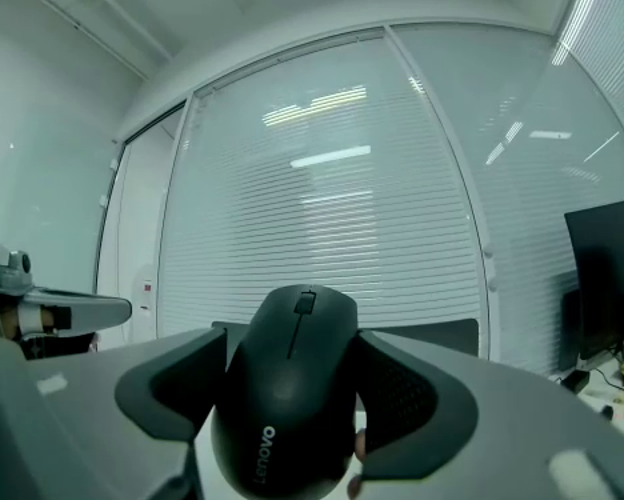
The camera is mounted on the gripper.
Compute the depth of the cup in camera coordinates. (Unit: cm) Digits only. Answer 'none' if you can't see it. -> none
